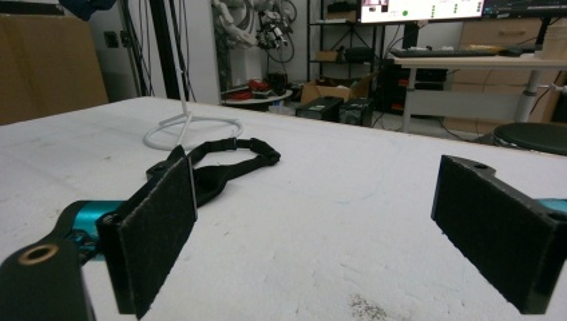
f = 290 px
Ranking pixel (380, 42) and pixel (318, 153) by distance from the camera, which comes out farther?
Answer:
pixel (380, 42)
How far back is pixel (258, 224) relative to pixel (133, 229), as seen by the camera?
Answer:
15.9 centimetres
How far is pixel (462, 94) from where the picture was taken?
Answer:
164.1 centimetres
Estimate how far from the lens pixel (48, 245) is.
Answer:
5.7 centimetres
Range to pixel (163, 308)?
Answer:
15.6 centimetres
